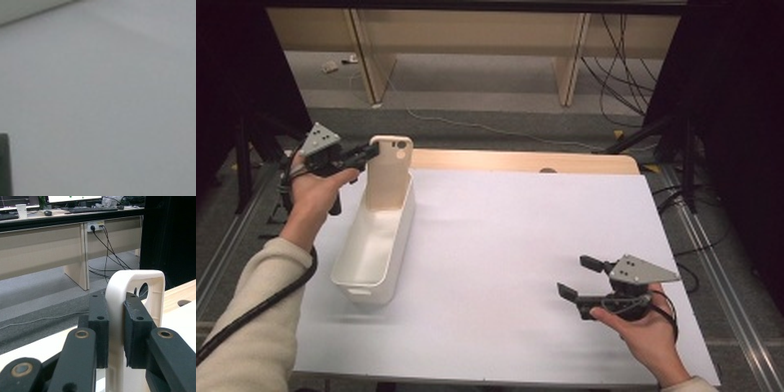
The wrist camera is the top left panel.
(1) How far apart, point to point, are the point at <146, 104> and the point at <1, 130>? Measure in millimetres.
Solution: Roughly 101 mm in a straight line.
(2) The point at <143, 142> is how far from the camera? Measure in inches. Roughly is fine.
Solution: Maybe 11 in.
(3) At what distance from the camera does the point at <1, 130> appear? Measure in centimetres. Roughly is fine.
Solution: The depth is 29 cm.
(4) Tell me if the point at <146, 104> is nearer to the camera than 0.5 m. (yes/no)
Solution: Yes
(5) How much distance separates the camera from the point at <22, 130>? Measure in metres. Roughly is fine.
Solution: The depth is 0.29 m.
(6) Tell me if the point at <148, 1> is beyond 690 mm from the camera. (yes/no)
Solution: No
